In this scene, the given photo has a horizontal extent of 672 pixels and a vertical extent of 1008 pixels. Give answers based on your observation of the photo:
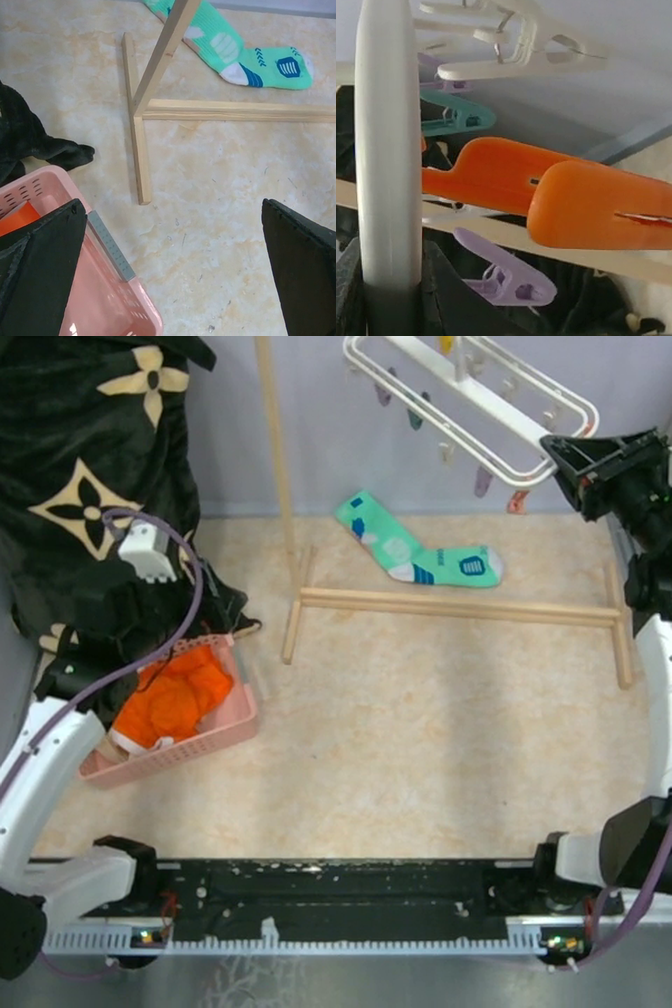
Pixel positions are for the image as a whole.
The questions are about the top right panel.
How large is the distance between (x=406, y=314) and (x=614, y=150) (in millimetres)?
810

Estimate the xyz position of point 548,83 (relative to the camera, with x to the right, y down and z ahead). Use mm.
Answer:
(62, -125, 745)

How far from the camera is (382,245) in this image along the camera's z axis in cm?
9.8

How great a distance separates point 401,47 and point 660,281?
576 mm

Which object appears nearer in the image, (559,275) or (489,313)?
(489,313)

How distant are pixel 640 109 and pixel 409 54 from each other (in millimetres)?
732

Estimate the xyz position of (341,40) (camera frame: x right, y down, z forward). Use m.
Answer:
(-0.224, -0.176, 0.641)

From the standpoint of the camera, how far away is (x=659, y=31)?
622mm

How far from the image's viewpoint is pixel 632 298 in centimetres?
73.9

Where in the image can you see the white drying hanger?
(387, 133)

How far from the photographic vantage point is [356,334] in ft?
0.24

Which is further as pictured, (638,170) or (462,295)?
(638,170)

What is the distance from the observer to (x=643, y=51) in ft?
2.17

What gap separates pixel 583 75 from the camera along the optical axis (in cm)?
72.2

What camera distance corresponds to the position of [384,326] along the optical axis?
0.10 m

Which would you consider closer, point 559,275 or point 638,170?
point 559,275

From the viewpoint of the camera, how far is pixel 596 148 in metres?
0.92
